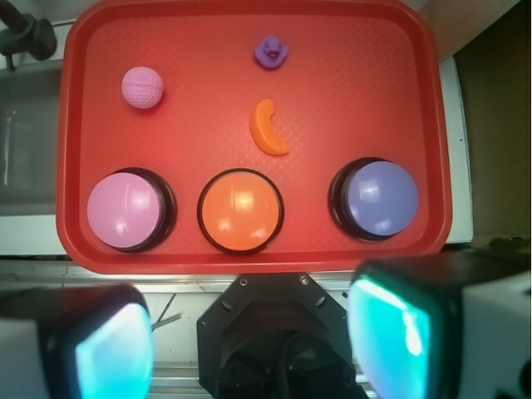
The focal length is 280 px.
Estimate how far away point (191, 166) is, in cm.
28.7
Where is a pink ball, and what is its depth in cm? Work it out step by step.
Position in the image: (142, 87)
Endpoints: (142, 66), (142, 109)
Size in the image = 109 − 66 = 43 px
Real size ≈ 4.0 cm
Distance = focal length × real size / size in the image = 280 × 4.0 / 43 = 26.0 cm
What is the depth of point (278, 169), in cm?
28.9
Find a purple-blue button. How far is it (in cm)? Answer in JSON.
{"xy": [378, 199], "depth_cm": 25.5}
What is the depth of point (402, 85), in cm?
29.9
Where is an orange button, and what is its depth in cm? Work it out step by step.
Position in the image: (239, 210)
Endpoints: (240, 169), (240, 253)
Size in the image = 253 − 169 = 84 px
Real size ≈ 7.8 cm
Distance = focal length × real size / size in the image = 280 × 7.8 / 84 = 26.0 cm
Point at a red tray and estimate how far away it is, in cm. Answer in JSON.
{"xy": [357, 75], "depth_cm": 29.8}
